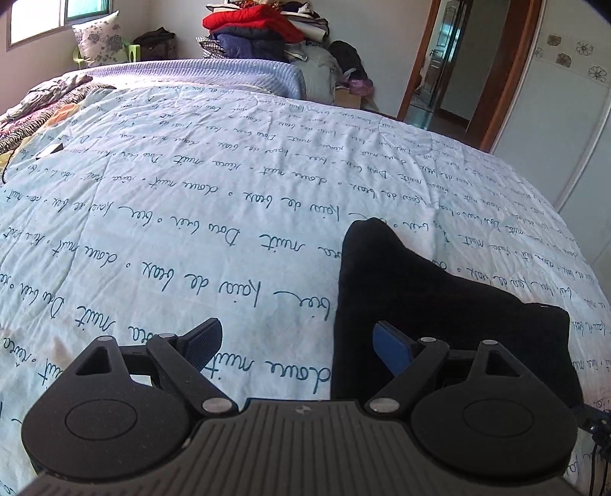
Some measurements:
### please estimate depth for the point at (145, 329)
201 millimetres from the camera.

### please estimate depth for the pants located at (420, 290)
255 millimetres from the camera.

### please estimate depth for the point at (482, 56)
2633 millimetres from the camera.

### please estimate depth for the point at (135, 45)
1451 millimetres from the camera.

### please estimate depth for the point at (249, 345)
209 millimetres from the camera.

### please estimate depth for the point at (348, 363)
197 millimetres from the camera.

